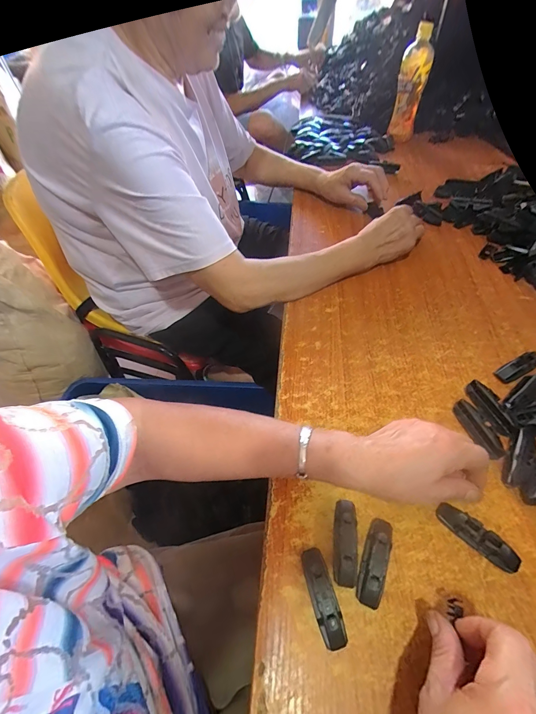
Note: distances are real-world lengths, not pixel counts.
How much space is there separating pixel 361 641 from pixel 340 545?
7.2cm

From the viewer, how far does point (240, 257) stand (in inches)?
18.52

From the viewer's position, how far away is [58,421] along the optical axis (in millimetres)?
235

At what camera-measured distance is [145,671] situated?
0.950 ft

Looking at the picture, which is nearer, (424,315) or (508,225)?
(424,315)

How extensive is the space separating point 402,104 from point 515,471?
90.9cm

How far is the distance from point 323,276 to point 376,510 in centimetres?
34.3

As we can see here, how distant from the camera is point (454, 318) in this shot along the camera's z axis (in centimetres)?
48.4

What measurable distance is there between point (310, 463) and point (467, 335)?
334 mm

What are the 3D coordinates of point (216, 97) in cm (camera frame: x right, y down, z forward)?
(-10.2, -51.2, 62.3)

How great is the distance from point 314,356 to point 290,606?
0.287 m

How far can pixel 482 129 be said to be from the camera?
36.70 inches

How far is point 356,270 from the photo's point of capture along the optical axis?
540mm

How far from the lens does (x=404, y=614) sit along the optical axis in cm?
28.0

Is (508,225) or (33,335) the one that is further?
(33,335)

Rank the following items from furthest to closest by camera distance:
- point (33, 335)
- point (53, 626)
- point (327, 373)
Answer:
point (33, 335) > point (327, 373) > point (53, 626)

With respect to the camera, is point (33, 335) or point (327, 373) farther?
point (33, 335)

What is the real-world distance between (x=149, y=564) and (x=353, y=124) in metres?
1.157

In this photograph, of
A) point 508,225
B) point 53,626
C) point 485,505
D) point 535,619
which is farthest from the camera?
point 508,225

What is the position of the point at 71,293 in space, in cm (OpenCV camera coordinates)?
(-46.5, -15.1, 74.6)

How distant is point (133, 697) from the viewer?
252 mm

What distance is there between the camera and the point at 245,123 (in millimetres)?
1171

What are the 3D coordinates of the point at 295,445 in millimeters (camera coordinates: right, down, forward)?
(26, 83, 296)
